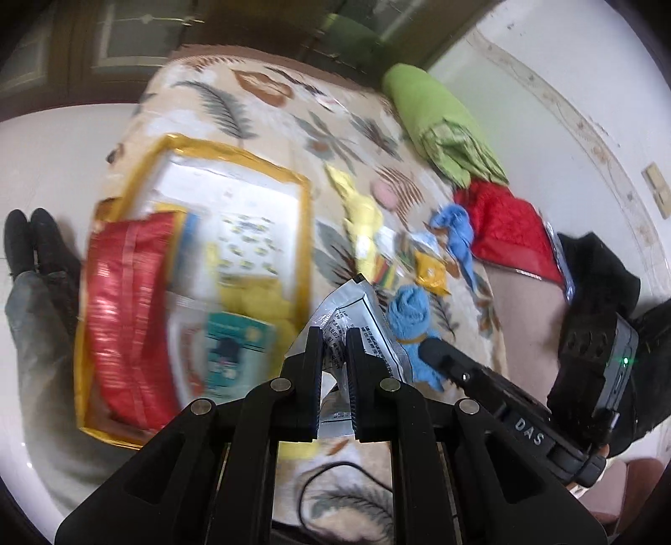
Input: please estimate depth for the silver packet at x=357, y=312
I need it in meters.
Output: 0.119m.
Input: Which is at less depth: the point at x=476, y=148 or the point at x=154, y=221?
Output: The point at x=154, y=221.
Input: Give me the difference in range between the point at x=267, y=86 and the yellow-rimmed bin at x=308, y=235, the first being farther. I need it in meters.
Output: 0.129m.
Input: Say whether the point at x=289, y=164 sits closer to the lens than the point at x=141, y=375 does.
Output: No.
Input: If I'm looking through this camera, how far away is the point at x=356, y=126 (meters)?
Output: 0.528m.
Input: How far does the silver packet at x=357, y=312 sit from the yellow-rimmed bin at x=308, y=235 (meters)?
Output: 0.169m.
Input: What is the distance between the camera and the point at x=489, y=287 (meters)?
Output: 0.509m.
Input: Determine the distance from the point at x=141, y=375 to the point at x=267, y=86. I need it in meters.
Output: 0.519m.
